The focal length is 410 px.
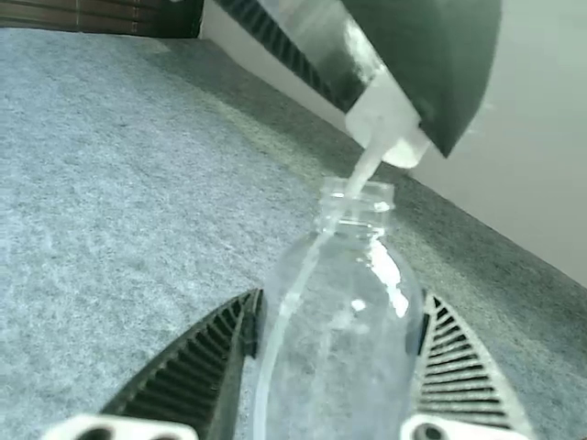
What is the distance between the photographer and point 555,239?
0.427 metres

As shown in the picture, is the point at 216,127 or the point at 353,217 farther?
the point at 216,127

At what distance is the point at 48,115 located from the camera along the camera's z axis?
15.37 inches

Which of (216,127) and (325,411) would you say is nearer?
(325,411)

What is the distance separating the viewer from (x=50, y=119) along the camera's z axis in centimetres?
38.7

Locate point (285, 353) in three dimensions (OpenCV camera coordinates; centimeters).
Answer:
(-0.5, 3.7, 11.5)

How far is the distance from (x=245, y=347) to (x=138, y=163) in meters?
0.301

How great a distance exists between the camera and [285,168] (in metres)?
0.441

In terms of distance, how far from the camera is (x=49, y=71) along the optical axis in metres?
0.464

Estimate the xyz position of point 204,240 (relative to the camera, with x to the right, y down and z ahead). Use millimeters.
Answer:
(-76, 15, 315)

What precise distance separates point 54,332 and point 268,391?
0.165 m

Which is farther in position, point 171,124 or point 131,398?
point 171,124

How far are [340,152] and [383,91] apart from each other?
0.407m

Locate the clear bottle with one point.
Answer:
(335, 348)

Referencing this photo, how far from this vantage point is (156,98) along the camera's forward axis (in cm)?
48.5

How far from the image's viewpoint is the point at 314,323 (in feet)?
0.376

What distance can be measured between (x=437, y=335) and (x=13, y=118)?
0.414 meters

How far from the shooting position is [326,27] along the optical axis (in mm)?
110
